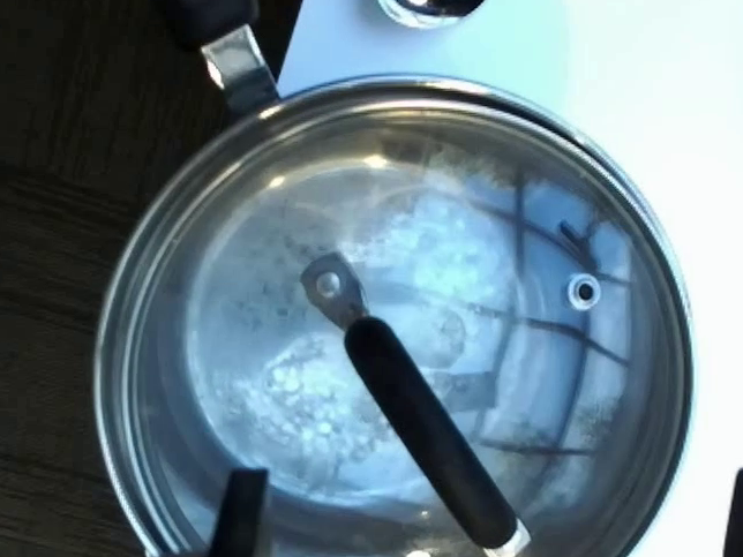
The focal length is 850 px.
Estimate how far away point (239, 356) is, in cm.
31.9
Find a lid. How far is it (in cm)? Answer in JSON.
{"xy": [414, 179], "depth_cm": 29.7}
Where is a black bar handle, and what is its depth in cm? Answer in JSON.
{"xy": [393, 383], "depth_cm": 20.9}
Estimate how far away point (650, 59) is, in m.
0.327
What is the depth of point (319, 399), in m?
0.339
